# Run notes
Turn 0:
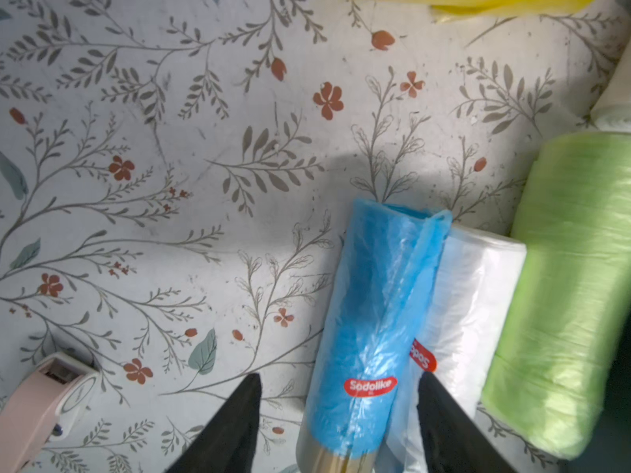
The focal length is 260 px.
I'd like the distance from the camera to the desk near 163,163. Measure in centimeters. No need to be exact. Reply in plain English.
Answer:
The desk near 163,163 lies at roughly 16 centimeters from the camera.
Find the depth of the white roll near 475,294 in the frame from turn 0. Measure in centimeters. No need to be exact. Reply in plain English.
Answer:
The white roll near 475,294 in the frame from turn 0 sits 11 centimeters from the camera.
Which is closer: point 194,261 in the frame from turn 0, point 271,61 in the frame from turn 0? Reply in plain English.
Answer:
Point 194,261 in the frame from turn 0 and point 271,61 in the frame from turn 0 differ in depth, and the closer of them is point 271,61 in the frame from turn 0.
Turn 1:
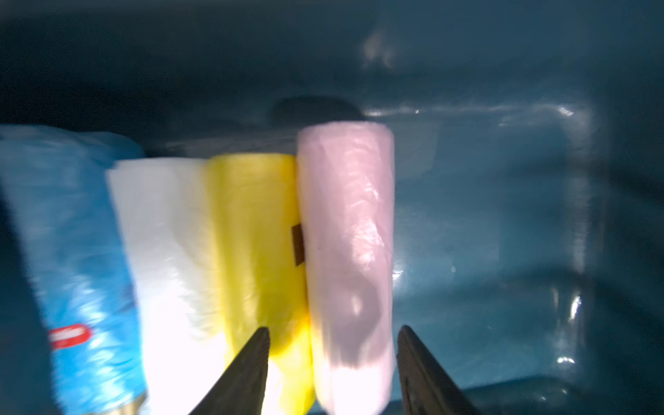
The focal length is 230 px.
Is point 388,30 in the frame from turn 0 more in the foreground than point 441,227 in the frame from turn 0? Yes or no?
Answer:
no
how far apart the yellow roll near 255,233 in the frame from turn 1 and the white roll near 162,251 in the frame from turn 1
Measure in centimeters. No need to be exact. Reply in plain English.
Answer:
Straight-line distance, the yellow roll near 255,233 in the frame from turn 1 to the white roll near 162,251 in the frame from turn 1: 4 centimeters.
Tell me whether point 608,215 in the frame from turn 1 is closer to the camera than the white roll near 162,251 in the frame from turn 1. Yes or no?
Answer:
no
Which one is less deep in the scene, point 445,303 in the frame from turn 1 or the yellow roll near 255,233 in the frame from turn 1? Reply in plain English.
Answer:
Of point 445,303 in the frame from turn 1 and the yellow roll near 255,233 in the frame from turn 1, the one in front from the camera's view is the yellow roll near 255,233 in the frame from turn 1.
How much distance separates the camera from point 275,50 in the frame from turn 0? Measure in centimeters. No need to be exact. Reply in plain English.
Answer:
The distance from the camera to point 275,50 in the frame from turn 0 comes out to 14 centimeters.
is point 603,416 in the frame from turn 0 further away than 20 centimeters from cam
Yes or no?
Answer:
no
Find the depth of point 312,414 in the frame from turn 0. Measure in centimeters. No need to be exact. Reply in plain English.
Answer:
The range from the camera to point 312,414 in the frame from turn 0 is 14 centimeters.
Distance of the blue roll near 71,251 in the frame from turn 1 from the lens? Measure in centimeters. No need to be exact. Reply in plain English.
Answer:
The camera is separated from the blue roll near 71,251 in the frame from turn 1 by 10 centimeters.
